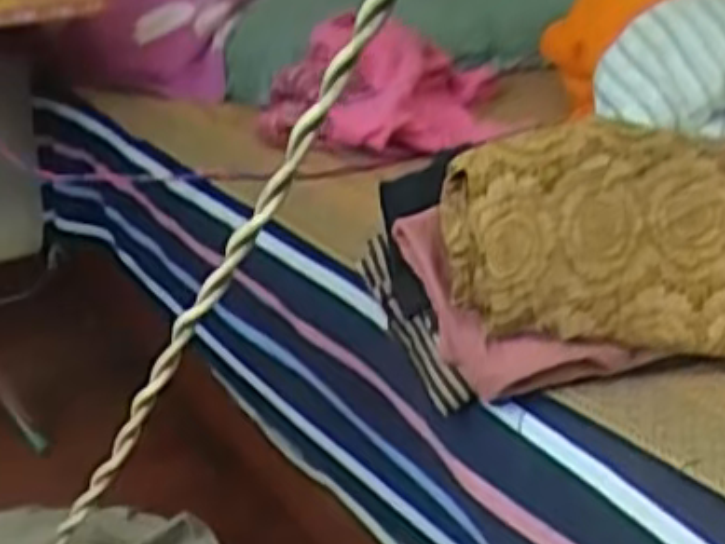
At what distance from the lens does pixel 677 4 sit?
0.94 metres

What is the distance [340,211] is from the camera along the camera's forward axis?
3.197 ft

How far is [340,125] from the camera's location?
977 millimetres

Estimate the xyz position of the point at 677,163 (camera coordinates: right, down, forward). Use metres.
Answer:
(0.170, -0.059, 0.600)

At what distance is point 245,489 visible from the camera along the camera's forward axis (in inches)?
43.11

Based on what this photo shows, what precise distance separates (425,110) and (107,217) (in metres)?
0.37

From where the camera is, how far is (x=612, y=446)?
0.57m

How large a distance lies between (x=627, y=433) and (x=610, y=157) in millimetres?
144

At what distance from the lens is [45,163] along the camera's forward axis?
3.573 ft

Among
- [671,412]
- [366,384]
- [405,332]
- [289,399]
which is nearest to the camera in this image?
[671,412]

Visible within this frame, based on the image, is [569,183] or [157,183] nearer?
[569,183]

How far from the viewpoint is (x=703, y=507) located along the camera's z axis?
1.702 feet

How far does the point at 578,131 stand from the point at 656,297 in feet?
0.32

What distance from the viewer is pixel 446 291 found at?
57.6 cm

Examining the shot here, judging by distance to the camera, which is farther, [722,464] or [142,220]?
[142,220]

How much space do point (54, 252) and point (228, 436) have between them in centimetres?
35.5

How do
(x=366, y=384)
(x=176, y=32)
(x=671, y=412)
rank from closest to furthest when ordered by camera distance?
(x=671, y=412) → (x=366, y=384) → (x=176, y=32)

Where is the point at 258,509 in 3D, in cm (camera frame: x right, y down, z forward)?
(-10.4, 23.8, 110.8)

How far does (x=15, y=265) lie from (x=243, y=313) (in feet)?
1.94

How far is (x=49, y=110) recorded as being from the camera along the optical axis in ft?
3.44

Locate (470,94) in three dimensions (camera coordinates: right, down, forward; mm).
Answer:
(110, -182, 1131)

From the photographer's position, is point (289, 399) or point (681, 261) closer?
point (681, 261)

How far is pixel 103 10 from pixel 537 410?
1.820 ft
